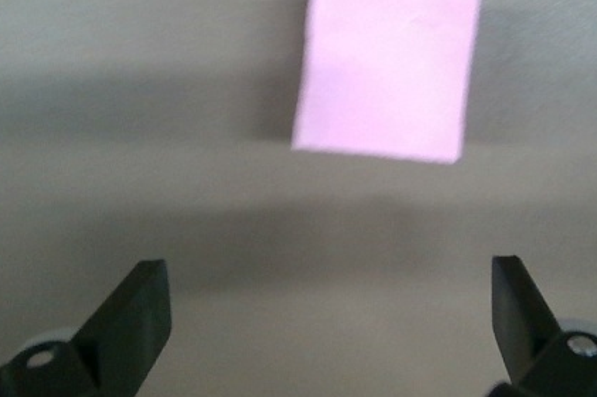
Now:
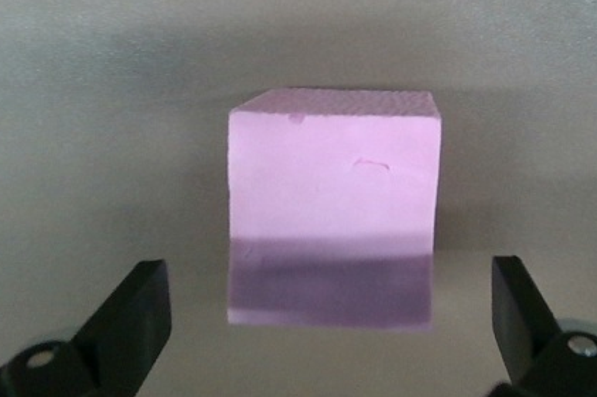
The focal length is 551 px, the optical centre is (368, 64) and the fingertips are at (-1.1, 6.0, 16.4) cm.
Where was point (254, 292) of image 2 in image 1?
[321, 117]
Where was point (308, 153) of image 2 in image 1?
[375, 10]
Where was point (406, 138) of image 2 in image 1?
[451, 5]
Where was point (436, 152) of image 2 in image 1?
[472, 16]
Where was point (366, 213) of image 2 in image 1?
[415, 60]
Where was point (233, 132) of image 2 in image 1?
out of view
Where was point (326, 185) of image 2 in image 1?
[387, 35]
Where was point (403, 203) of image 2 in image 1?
[445, 53]
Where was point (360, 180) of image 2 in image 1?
[413, 35]
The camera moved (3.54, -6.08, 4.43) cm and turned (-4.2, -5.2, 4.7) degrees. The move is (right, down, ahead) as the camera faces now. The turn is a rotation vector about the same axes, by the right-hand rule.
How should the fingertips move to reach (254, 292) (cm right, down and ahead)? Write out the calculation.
Match in image 1: (321, 117)
Lens distortion: small
Corrected for the turn = (321, 117) rotated by (4.2, 5.2, -4.7) degrees = (374, 78)
Disparity in y = 78 - 292 = -214 px
Pixels from centre = 78 - 64 = 14 px
Depth = (focal length * move down - pixels from centre * move ahead) / disparity = (551 * (-6.08) - 14 * 4.43) / (-214) = (-3350.08 - 62.02) / (-214) = -3412.1 / (-214) = 15.9 cm
Right of the camera = (x - centre x) * depth / focal length = (254 - 368) * 15.9 / 551 = -3.3 cm
Down from the camera = (y - centre y) * depth / focal length = (292 - 64) * 15.9 / 551 = 6.6 cm
From the fingertips = (right, down, depth) - fingertips = (-3.3, 6.6, 15.9) - (-1.1, 6.0, 16.4) = (-2.2, 0.6, -0.5) cm
Between the fingers? maybe
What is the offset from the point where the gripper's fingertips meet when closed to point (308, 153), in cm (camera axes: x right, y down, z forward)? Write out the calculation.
Match in image 1: (375, 10)
Lens distortion: small
Corrected for the turn = (375, 10) rotated by (4.2, 5.2, -4.7) degrees = (419, -34)
Disparity in y = -34 - 153 = -187 px
Pixels from centre = -34 - 64 = -98 px
Depth = (focal length * move down - pixels from centre * move ahead) / disparity = (551 * (-6.08) - (-98) * 4.43) / (-187) = (-3350.08 - (-434.14)) / (-187) = -2915.94 / (-187) = 15.6 cm
Right of the camera = (x - centre x) * depth / focal length = (308 - 368) * 15.6 / 551 = -1.7 cm
Down from the camera = (y - centre y) * depth / focal length = (153 - 64) * 15.6 / 551 = 2.5 cm
From the fingertips = (right, down, depth) - fingertips = (-1.7, 2.5, 15.6) - (-1.1, 6.0, 16.4) = (-0.6, -3.5, -0.8) cm
Between the fingers? no
